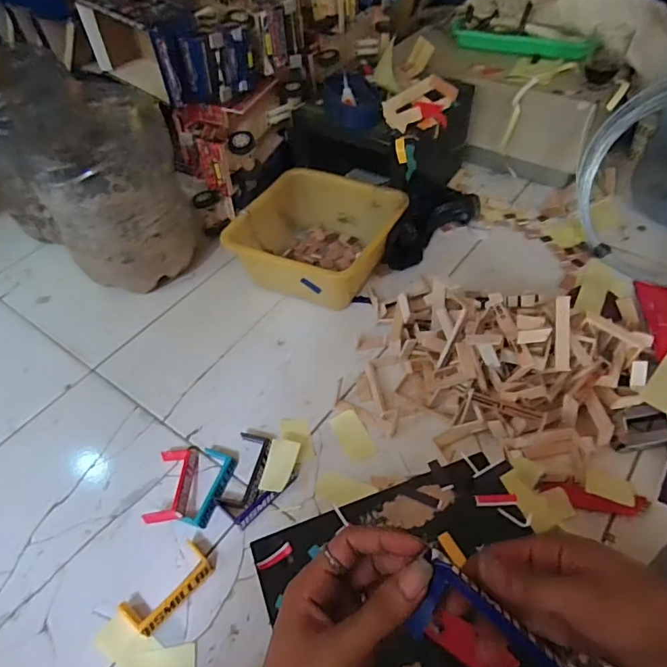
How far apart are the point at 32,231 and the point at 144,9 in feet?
1.53

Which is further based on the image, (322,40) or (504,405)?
(322,40)

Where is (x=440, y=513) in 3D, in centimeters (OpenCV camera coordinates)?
(11.4, 19.0, 51.0)

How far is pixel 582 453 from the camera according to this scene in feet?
2.17

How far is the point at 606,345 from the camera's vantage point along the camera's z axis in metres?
0.74

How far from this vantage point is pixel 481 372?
0.70 metres

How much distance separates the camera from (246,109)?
92.2 cm

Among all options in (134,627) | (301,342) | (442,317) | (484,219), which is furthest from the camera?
(484,219)

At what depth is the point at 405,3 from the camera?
1264mm

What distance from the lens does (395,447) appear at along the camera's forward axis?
0.71 meters

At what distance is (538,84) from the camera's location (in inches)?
37.98

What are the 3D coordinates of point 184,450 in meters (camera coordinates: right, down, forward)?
(-0.219, 0.173, 0.712)

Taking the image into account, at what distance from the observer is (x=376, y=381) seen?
77.8 centimetres

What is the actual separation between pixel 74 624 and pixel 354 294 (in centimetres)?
63.9

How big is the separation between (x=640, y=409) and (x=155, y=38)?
0.92 m

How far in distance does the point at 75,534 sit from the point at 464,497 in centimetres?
52.2

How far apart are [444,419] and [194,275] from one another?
1.859 feet

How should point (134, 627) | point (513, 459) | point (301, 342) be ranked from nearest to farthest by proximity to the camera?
point (134, 627), point (513, 459), point (301, 342)

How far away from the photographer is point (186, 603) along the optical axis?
586mm

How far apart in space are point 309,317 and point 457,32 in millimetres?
723

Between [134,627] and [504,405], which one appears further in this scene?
[504,405]

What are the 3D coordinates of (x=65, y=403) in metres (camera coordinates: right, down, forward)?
(-0.447, 0.117, 0.813)
